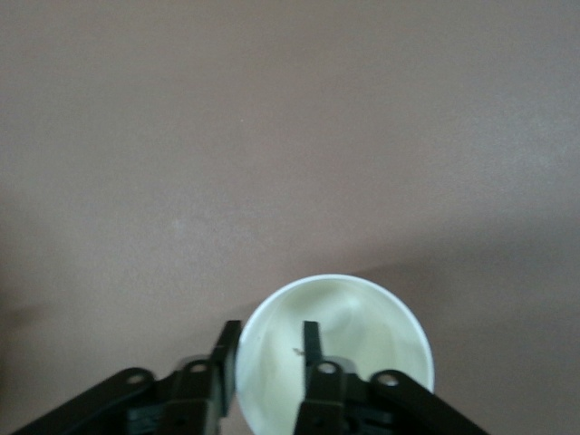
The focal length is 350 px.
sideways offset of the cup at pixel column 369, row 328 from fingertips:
right: 2.0 inches
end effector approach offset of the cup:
1.0 inches
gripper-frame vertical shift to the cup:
up: 0.1 inches
